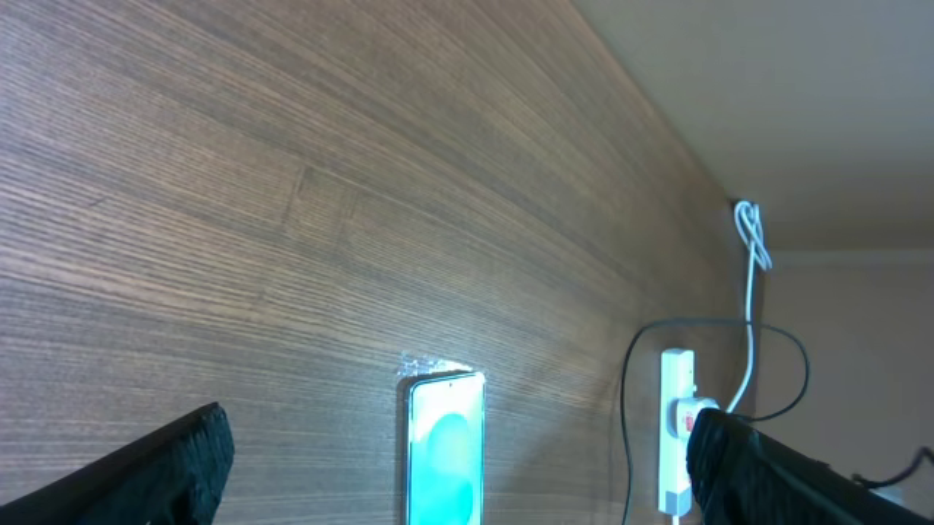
How far should the end effector advance along its axis to be level with the phone at pixel 445,398? Measure in cm. roughly 19.1cm
Is the phone at pixel 445,398 positioned to the left or right of the gripper in this frame? left
